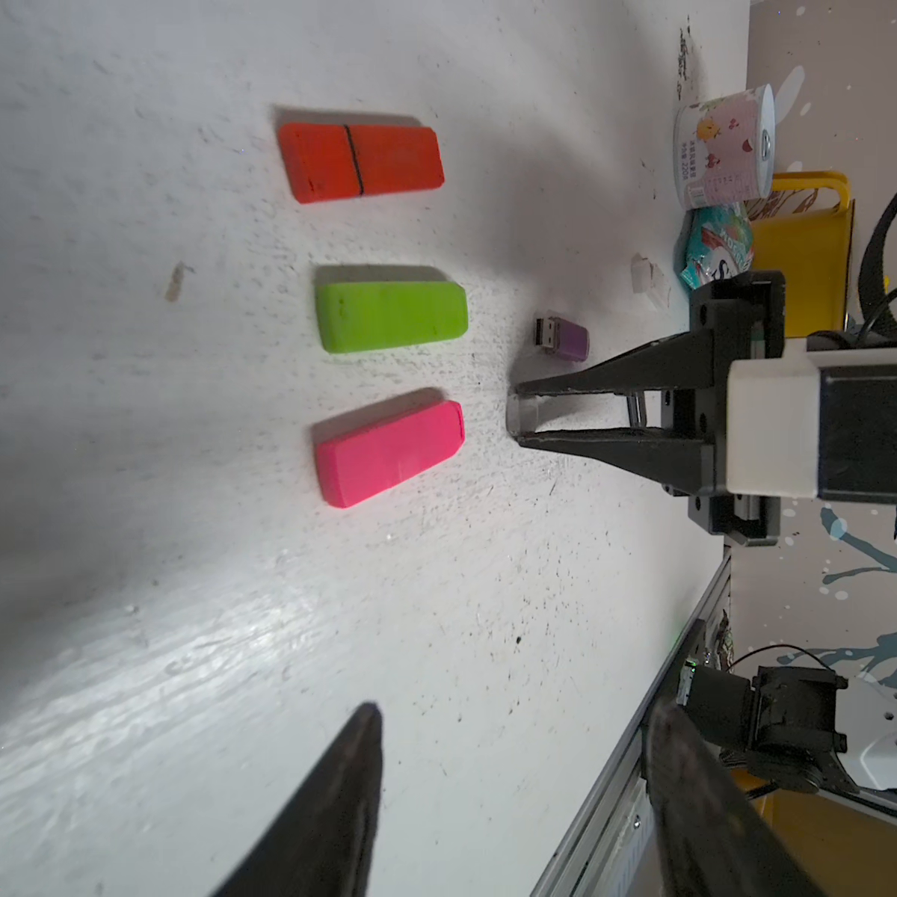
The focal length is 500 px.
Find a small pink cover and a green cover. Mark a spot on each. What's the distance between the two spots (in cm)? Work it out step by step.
Small pink cover: at (385, 453), depth: about 15.1 cm
Green cover: at (370, 315), depth: about 14.3 cm
Offset in the image plane: about 3.7 cm
Depth offset = 15.1 - 14.3 = 0.8 cm
Distance = sqrt(offset in the image plane^2 + depth offset^2) = sqrt(3.7^2 + 0.8^2) = 3.8 cm
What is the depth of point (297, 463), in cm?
13.7
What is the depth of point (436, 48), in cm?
17.0
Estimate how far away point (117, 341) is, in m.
0.100
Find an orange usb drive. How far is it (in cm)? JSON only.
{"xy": [340, 160], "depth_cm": 13.2}
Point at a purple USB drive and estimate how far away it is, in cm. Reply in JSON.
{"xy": [559, 334], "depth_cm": 24.2}
